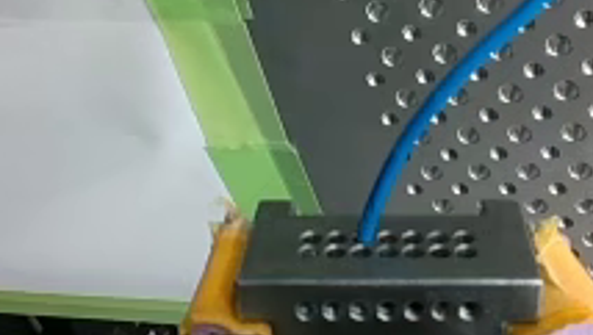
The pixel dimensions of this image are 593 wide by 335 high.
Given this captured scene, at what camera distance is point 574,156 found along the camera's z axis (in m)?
0.313

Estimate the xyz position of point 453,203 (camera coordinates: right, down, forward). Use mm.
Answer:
(67, 16, 354)

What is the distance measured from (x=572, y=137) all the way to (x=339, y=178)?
10.5 cm

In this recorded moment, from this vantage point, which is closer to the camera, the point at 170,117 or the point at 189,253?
the point at 170,117

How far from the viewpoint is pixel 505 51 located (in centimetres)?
29.1

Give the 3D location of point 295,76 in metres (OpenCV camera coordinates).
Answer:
(-0.001, -0.036, 0.330)

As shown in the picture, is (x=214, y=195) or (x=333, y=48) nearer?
(x=333, y=48)

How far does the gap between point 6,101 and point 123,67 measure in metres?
0.083

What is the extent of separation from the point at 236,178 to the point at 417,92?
0.364 feet

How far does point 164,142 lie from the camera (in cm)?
39.0

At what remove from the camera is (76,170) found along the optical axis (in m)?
0.433

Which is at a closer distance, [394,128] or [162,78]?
[394,128]

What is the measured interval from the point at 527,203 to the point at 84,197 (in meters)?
0.232

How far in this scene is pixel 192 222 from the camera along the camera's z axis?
1.410ft

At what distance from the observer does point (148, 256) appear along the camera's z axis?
46.8 centimetres

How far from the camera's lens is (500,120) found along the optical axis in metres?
0.312

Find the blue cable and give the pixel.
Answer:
[502,42]

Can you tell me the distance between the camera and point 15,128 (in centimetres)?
43.0
